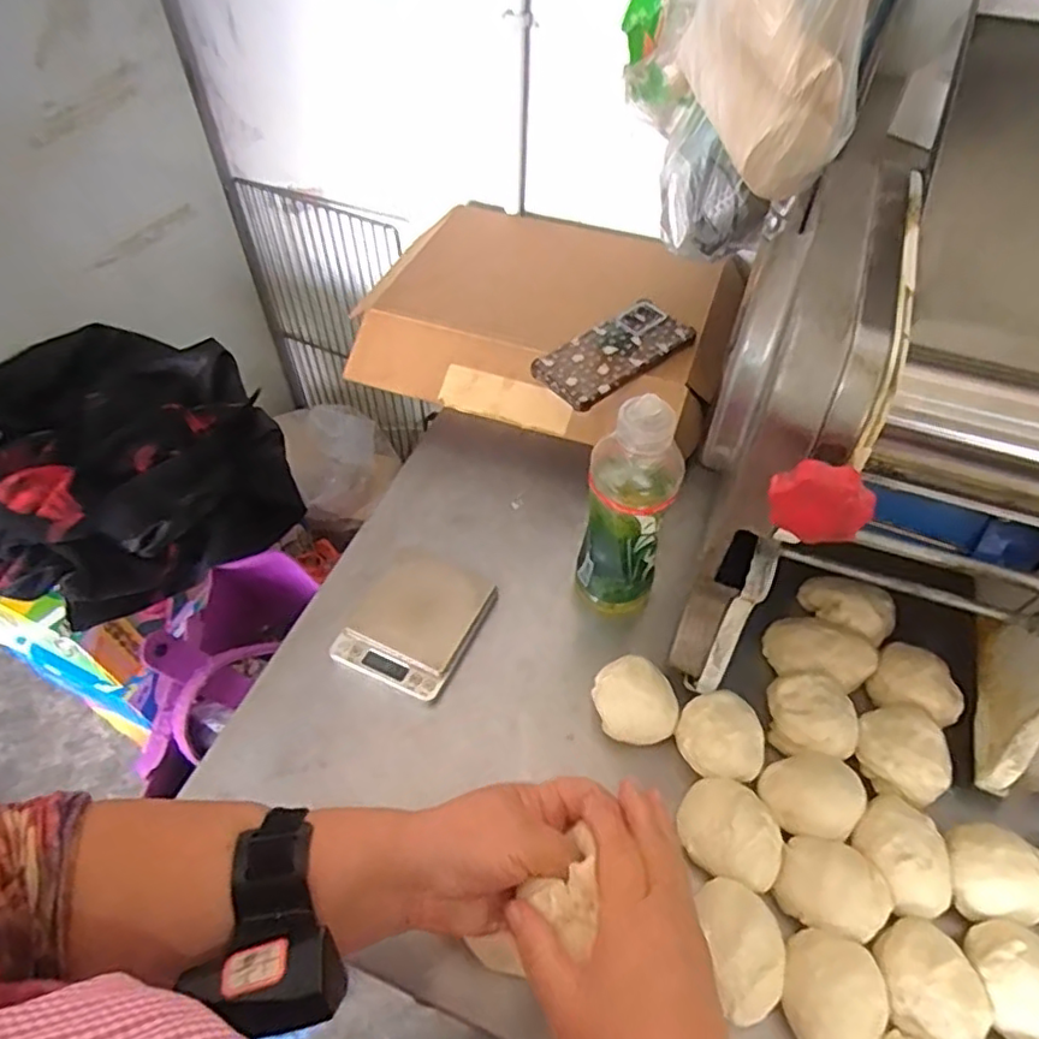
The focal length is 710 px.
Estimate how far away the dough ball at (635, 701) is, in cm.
57.1
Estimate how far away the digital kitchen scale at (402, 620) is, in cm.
63.8
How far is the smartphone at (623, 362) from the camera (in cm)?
71.6
